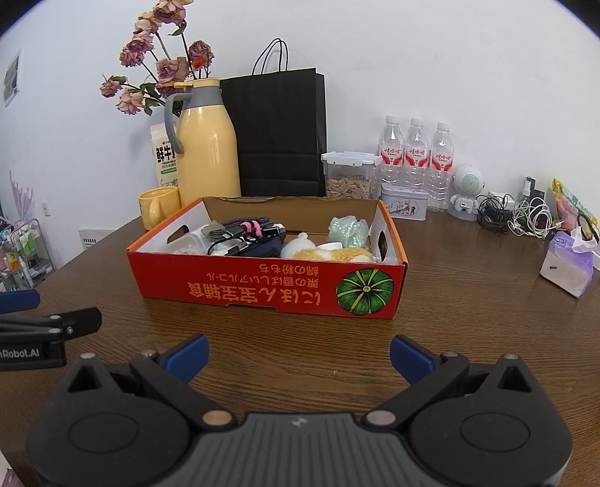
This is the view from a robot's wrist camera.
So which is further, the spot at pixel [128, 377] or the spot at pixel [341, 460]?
The spot at pixel [128, 377]
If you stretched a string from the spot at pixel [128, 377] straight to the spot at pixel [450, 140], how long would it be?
71.4 centimetres
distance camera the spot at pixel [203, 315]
30.5 centimetres
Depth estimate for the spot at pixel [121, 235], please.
53.8 centimetres
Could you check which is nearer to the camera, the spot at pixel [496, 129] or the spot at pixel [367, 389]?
The spot at pixel [367, 389]
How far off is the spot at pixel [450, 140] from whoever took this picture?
54.3 centimetres
